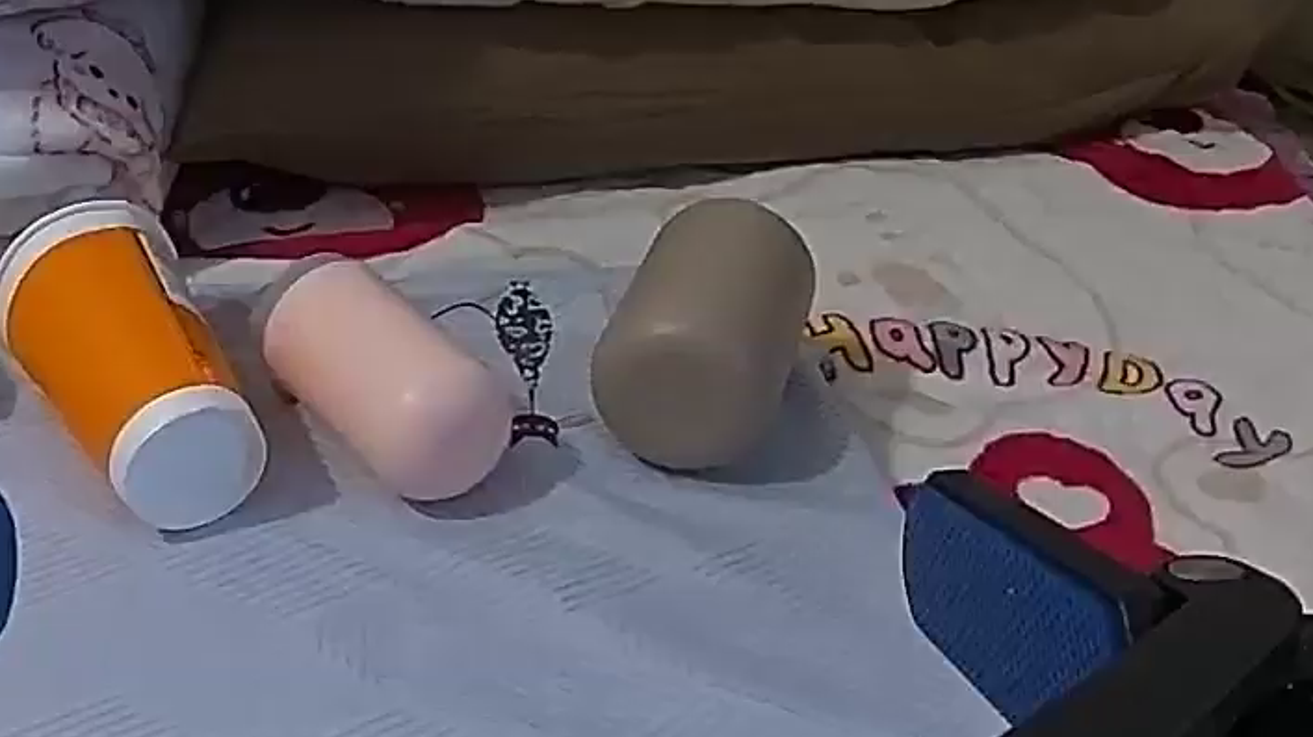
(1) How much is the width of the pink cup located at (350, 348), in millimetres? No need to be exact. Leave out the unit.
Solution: 56
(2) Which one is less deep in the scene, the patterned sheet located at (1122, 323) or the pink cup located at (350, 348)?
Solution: pink cup
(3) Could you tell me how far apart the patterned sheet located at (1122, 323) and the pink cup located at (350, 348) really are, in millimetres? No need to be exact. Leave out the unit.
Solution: 398
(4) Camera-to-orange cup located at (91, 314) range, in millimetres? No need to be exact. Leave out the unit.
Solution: 535
